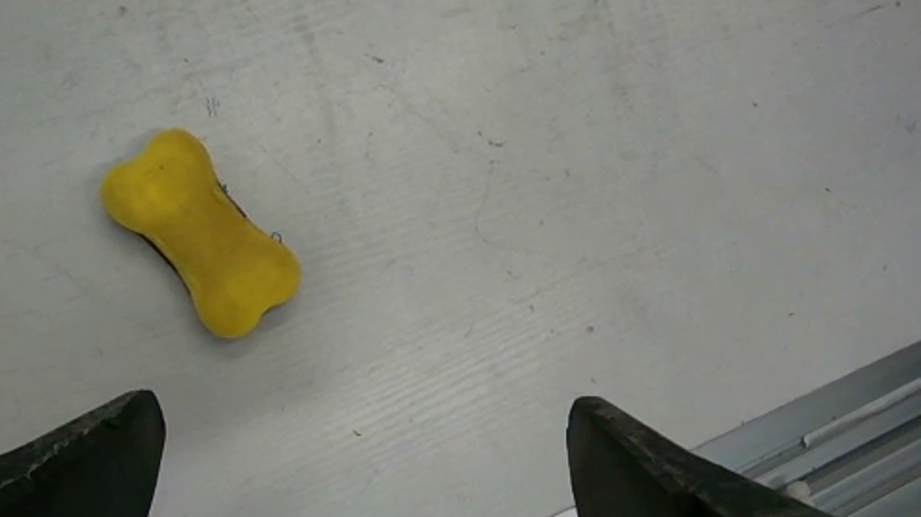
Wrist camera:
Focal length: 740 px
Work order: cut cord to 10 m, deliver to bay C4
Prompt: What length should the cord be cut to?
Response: 10 m

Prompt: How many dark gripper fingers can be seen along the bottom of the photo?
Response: There are two dark gripper fingers.

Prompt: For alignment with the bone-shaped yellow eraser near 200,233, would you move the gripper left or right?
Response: Left

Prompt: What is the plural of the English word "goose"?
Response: geese

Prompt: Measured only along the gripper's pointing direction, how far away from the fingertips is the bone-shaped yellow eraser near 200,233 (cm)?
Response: About 10.6 centimeters

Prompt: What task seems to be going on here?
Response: A gripper seems to be getting ready to pick up a yellow bone-shaped object.

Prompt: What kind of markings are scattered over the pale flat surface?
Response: small dark specks and faint scratches

